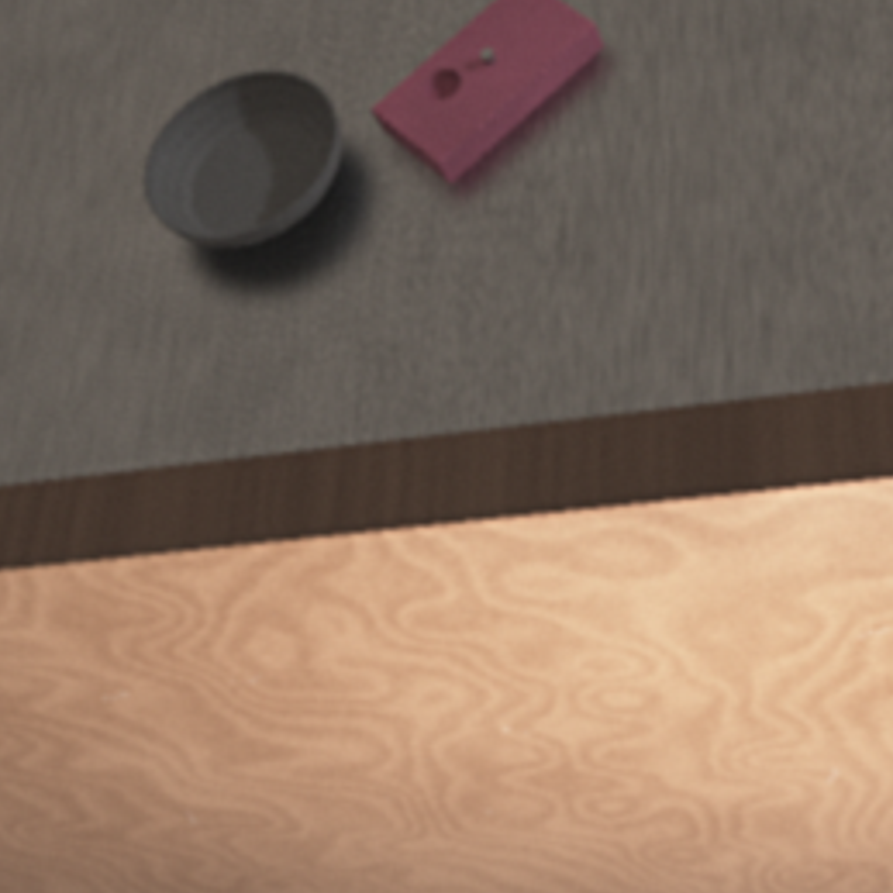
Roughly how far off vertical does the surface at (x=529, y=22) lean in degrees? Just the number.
90

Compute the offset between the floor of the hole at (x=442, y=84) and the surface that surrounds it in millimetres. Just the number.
9

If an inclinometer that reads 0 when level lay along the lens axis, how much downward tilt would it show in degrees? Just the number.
54

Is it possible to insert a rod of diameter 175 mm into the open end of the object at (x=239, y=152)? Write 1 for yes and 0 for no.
0

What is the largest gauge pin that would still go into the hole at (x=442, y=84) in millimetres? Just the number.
23

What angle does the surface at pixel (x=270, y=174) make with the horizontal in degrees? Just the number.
0

